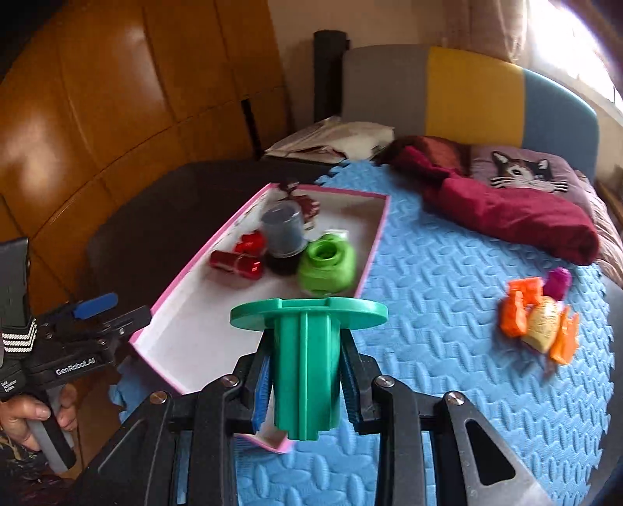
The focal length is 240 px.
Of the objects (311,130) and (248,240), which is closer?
(248,240)

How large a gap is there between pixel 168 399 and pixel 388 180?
0.411 m

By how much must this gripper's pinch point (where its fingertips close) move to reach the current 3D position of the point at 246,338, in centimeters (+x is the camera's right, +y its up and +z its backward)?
(-5.7, -2.5, -8.2)

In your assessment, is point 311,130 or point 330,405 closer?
point 330,405

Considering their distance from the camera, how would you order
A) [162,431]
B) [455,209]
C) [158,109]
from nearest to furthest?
[162,431] < [455,209] < [158,109]

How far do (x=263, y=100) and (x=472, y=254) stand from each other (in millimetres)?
1308

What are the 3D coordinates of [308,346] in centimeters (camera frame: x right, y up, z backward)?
(0.1, -2.9, -9.1)

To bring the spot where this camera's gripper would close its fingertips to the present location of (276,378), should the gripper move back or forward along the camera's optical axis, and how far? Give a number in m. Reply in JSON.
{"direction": "back", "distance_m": 0.040}

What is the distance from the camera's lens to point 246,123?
1.051 metres

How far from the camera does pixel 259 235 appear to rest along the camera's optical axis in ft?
0.946

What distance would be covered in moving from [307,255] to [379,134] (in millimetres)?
616

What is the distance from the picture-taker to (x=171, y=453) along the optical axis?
0.154ft

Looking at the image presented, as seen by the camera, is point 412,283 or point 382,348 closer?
point 382,348

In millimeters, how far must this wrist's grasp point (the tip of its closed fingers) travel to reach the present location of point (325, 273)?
85

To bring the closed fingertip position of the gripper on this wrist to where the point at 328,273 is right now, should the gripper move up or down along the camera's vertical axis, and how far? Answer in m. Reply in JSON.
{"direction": "up", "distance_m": 0.035}

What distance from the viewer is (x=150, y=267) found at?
1.135 ft

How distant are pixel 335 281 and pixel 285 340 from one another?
0.116m

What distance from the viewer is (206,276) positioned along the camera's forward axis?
0.274 meters

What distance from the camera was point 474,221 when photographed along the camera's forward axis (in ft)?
0.833

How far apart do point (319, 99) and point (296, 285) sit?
1.087 meters

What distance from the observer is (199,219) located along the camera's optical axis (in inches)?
16.47

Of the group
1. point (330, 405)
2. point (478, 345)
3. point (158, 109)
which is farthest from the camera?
point (158, 109)

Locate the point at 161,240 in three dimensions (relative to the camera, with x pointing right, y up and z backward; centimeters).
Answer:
(-28.0, 6.0, -40.0)

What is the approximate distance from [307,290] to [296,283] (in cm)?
3.6

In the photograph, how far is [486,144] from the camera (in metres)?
0.547

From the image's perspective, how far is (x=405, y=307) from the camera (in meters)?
0.210

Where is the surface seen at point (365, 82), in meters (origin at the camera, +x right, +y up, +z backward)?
(0.239, 0.761, -0.718)
